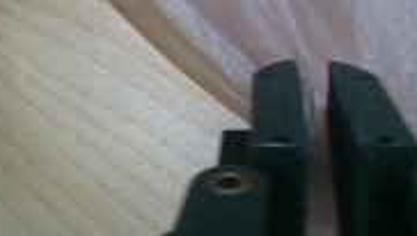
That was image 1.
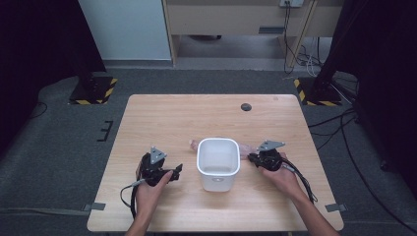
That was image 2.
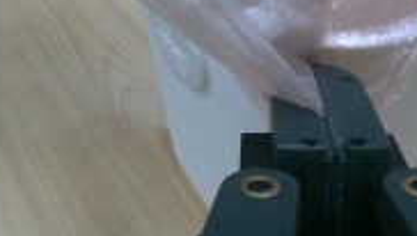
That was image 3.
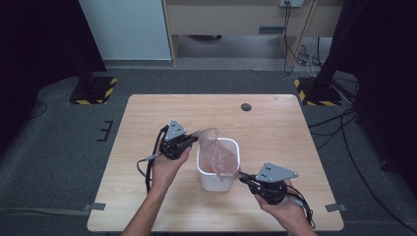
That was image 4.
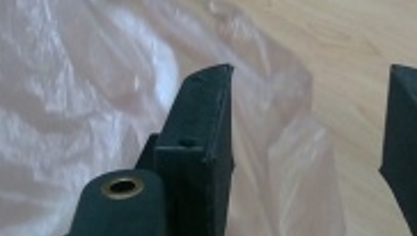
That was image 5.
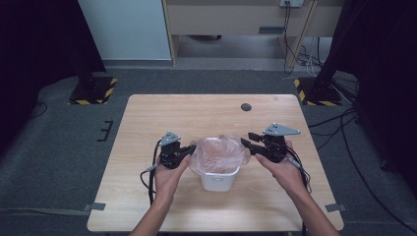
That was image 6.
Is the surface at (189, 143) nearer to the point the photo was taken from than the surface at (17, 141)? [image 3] yes
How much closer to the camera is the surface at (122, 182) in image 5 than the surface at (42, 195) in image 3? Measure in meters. 0.200
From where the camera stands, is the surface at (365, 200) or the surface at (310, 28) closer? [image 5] surface at (365, 200)
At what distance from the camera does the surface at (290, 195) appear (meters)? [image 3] 0.070
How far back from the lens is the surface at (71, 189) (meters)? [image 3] 0.269
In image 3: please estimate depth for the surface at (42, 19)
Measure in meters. 0.352
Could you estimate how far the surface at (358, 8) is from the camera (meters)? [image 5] 0.364
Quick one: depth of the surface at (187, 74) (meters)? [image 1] 0.116
